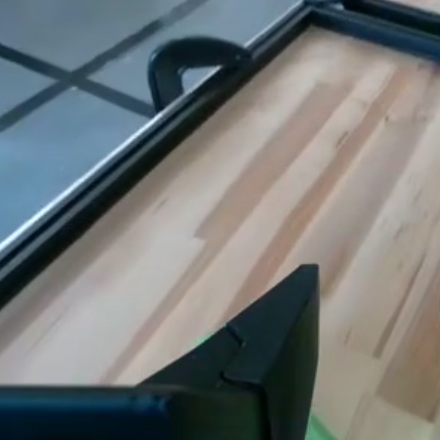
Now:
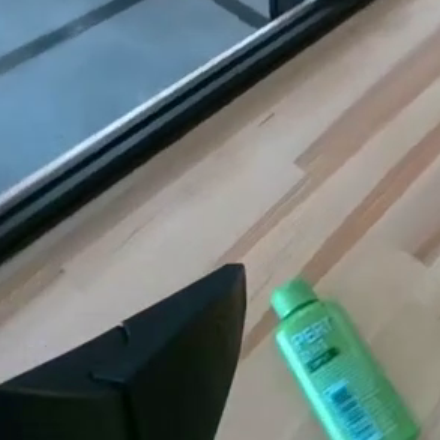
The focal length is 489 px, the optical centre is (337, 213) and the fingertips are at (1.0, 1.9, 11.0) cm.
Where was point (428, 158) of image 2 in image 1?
[313, 208]
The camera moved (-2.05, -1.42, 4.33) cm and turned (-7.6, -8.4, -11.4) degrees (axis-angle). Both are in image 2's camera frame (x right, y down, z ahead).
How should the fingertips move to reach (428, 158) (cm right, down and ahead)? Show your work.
Match in image 1: (313, 208)
Lens distortion: small
Without the rotation = (313, 208) rotated by (7.6, 8.4, 11.4) degrees = (393, 145)
Parallax in x = 393 - 428 = -35 px
Pixels from centre = 393 - 337 = 56 px
Depth = (focal length * move right - pixels from centre * move ahead) / parallax = (489 * (-2.05) - 56 * 4.33) / (-35) = (-1002.45 - 242.48) / (-35) = -1244.93 / (-35) = 35.6 cm
Right of the camera = (x - centre x) * depth / focal length = (428 - 337) * 35.6 / 489 = 6.6 cm
Down from the camera = (y - centre y) * depth / focal length = (158 - 213) * 35.6 / 489 = -4.0 cm
From the fingertips = (right, down, depth) - fingertips = (6.6, -4.0, 35.6) - (1.0, 1.9, 11.0) = (5.6, -5.9, 24.6) cm
Would closing now pinch that exact spot? no
